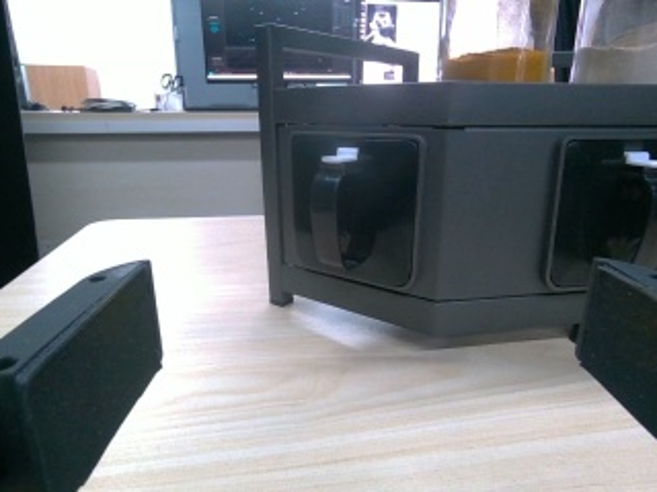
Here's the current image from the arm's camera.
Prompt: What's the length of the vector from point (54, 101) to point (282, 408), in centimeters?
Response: 385 cm

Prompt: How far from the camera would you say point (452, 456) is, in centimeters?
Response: 17 cm

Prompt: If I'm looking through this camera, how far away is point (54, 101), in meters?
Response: 3.27 m

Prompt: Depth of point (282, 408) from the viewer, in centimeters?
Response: 20 cm

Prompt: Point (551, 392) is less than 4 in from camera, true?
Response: No

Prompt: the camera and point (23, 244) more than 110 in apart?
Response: No

